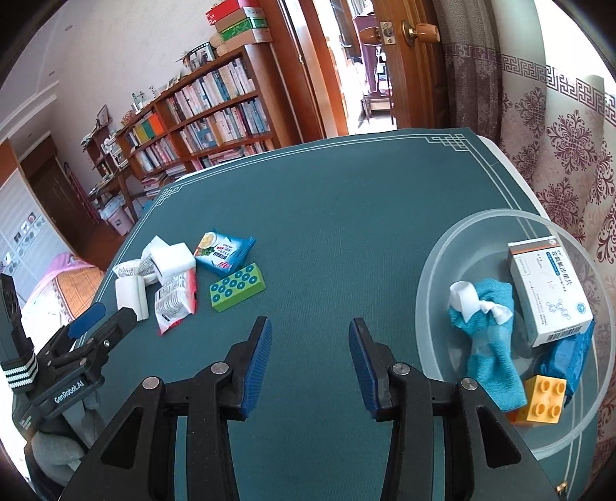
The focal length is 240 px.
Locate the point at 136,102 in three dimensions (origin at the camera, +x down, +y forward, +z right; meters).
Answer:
(-1.254, 1.172, -1.371)

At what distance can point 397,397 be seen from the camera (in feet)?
0.218

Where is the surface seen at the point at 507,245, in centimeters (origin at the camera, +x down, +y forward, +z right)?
(-1.6, 17.8, 20.2)

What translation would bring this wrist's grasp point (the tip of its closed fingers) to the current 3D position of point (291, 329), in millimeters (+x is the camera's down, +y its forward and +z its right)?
(25, 78, -17)

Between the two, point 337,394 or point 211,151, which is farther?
point 211,151

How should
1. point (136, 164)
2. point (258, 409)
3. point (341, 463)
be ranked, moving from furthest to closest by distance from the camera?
1. point (136, 164)
2. point (258, 409)
3. point (341, 463)

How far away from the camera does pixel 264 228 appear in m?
0.308

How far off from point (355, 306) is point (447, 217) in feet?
0.499

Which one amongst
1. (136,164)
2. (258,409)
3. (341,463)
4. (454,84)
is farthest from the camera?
(136,164)

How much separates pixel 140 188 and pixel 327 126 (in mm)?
1921

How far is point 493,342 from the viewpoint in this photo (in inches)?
4.57

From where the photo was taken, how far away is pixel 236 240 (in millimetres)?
275

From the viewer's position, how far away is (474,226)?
7.10 inches

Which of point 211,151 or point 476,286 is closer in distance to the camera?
point 476,286

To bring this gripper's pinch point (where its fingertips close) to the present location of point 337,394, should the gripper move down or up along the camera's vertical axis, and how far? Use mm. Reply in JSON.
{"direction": "down", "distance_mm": 66}

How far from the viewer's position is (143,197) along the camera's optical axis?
1970 millimetres

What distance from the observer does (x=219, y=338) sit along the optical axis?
0.723 ft

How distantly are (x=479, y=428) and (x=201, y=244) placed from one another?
322 millimetres

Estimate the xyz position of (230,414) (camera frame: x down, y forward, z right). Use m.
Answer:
(0.051, 0.063, -0.026)

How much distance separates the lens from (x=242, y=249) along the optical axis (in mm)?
261

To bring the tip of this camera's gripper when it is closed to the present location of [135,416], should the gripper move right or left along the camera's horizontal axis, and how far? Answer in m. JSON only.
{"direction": "left", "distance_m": 0.057}

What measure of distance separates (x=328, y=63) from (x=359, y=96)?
0.941 metres

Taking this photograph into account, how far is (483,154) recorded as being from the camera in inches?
11.38

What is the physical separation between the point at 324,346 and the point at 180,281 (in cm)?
18.5

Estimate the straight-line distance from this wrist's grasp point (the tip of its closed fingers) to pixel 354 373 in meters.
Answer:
0.072

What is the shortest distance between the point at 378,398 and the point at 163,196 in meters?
0.645

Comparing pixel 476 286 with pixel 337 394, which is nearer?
pixel 476 286
